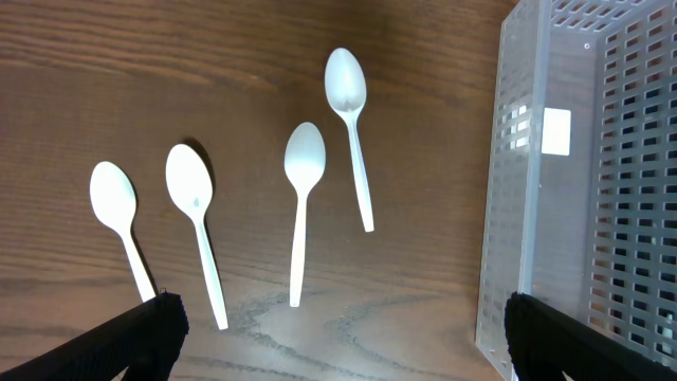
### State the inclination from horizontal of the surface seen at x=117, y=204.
6 deg.

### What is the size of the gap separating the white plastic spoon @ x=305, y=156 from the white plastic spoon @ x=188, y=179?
58 mm.

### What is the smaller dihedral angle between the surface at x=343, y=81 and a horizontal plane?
11 deg.

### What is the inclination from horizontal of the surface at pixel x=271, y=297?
0 deg.

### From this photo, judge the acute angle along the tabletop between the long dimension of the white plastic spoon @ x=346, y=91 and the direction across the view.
82 deg.

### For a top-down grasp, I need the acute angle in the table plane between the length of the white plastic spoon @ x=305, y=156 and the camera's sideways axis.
90 deg.

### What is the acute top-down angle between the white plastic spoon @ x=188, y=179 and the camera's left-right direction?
79 deg.

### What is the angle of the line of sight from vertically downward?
4 deg.

